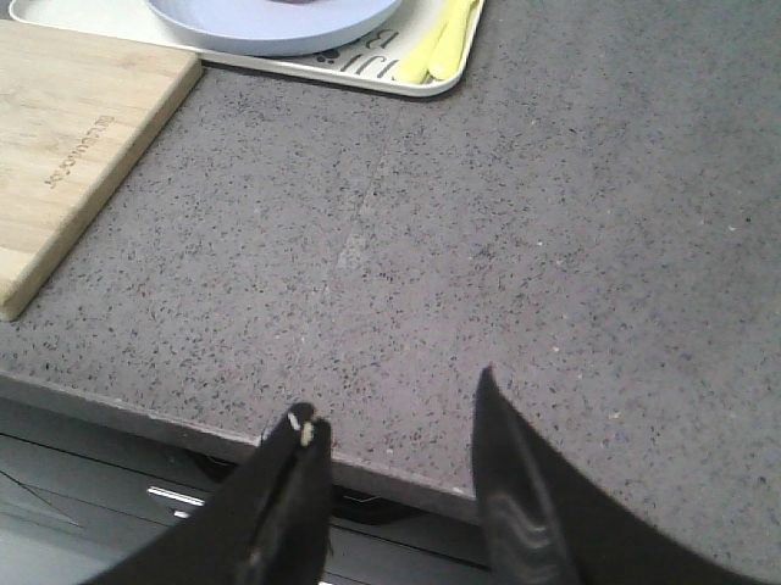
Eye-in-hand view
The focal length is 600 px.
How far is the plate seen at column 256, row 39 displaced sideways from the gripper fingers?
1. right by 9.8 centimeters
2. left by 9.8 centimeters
2
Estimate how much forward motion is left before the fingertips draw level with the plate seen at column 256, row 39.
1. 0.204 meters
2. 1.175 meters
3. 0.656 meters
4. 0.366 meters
4
